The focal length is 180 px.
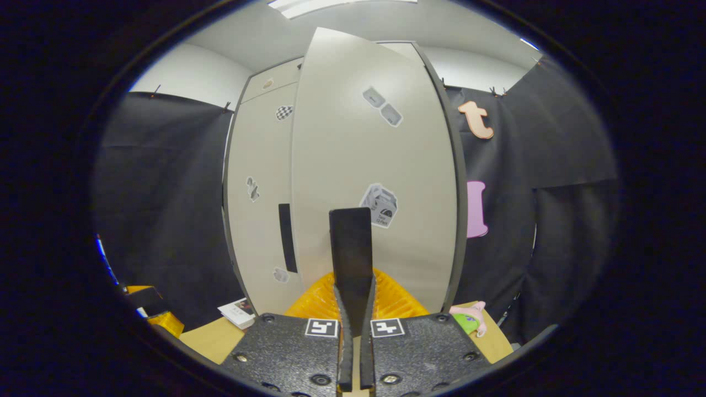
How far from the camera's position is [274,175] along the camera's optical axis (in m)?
0.34

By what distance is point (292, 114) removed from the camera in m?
0.33

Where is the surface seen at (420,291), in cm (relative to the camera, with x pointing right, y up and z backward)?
(12.0, -18.1, -26.7)

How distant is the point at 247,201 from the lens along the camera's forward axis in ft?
1.16

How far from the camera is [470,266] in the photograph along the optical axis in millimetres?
767

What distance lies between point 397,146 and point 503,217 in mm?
907

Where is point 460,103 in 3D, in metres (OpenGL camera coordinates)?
(0.642, 0.674, -0.760)

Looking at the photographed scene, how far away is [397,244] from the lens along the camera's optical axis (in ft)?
0.82

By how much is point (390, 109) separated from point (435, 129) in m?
0.08

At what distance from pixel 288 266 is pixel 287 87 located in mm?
474

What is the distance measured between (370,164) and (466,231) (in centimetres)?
20.4

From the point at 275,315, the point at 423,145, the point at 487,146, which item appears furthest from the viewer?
the point at 487,146

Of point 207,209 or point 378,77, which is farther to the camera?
point 207,209

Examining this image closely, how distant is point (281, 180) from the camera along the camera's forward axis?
331 mm

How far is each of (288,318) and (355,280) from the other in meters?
0.06

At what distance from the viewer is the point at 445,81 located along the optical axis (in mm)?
779

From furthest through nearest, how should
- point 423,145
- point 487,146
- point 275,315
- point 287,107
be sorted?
1. point 487,146
2. point 287,107
3. point 423,145
4. point 275,315

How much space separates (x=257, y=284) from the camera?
0.37 m

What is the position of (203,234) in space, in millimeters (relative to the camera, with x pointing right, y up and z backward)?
(-921, -221, -776)

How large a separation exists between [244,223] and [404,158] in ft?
1.23

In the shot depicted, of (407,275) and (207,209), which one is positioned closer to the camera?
(407,275)

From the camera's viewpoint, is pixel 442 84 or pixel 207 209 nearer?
pixel 442 84

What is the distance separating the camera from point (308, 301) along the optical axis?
0.09 meters
